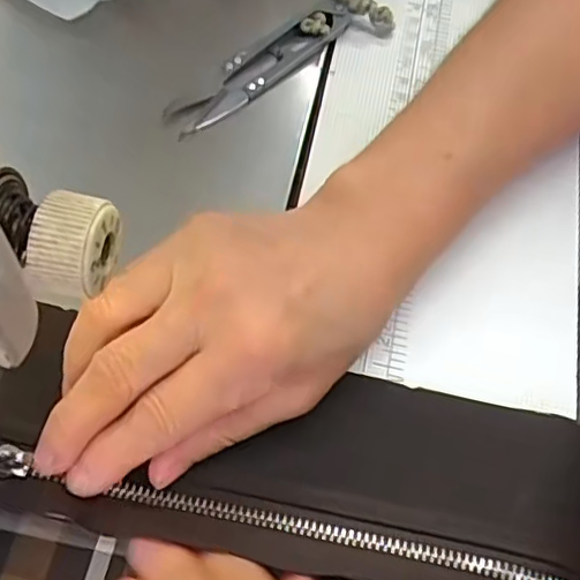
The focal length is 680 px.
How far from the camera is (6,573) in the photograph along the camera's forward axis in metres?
0.22

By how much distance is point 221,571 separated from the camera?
0.21m

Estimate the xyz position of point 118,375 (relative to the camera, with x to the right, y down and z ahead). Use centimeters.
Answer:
(-5.1, 2.6, 20.4)

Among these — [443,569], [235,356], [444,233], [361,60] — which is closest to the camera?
[235,356]

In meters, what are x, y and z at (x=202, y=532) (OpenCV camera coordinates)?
(-0.028, 0.077, 0.218)

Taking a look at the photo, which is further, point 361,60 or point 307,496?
point 361,60

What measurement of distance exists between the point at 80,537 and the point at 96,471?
0.079 ft

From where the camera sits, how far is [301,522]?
0.22m

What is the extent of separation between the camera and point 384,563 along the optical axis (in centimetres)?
21.5

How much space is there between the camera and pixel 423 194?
0.810 ft

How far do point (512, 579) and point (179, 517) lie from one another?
0.353ft

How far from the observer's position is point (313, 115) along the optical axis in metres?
0.31

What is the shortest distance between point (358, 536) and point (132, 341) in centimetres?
9.6

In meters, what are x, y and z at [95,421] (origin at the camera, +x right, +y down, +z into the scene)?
(-0.060, 0.041, 0.212)

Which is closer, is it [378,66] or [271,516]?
[271,516]

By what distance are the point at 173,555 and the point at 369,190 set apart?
138 mm

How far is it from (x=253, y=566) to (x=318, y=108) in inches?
7.81

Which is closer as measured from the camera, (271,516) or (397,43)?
(271,516)

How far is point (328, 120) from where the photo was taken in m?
0.31

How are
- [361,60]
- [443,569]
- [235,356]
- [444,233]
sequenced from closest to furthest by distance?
[235,356] < [443,569] < [444,233] < [361,60]

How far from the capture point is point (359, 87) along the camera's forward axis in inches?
12.24

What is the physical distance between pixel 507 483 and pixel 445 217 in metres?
0.11

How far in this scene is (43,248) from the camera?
0.403 feet
